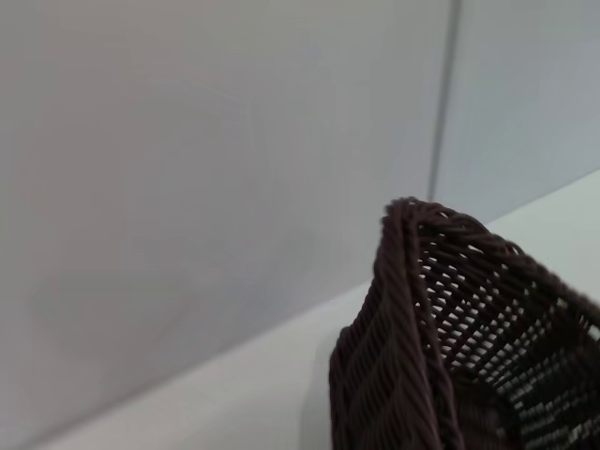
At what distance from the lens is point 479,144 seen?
0.501m

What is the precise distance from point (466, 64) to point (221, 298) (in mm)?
260

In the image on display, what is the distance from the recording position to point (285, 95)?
0.368m

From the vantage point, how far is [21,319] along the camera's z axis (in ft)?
1.213

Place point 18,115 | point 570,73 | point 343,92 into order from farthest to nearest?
point 570,73
point 343,92
point 18,115

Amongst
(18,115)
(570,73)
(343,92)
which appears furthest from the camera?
(570,73)

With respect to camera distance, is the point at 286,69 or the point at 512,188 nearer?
the point at 286,69

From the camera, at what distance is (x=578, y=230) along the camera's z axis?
55.8cm

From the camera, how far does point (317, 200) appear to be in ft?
1.446

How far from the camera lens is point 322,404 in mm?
441

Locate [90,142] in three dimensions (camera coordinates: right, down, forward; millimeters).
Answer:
(-113, -48, 321)

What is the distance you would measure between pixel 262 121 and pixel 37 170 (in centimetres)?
13.8

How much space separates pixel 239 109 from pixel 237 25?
0.169ft

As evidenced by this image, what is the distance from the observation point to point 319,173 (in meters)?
0.426

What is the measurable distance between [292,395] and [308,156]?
0.188 metres

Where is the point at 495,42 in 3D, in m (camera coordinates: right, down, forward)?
(0.153, -0.141, 0.438)

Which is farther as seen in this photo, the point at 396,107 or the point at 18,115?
the point at 396,107

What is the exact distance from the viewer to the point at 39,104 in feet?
0.970

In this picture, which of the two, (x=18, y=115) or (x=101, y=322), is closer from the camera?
(x=18, y=115)

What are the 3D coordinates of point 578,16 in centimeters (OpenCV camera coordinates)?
(23.1, -17.2, 46.7)

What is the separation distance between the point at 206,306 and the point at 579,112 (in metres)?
0.394

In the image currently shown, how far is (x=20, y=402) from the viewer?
1.342 ft

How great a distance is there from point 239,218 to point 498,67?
0.238m
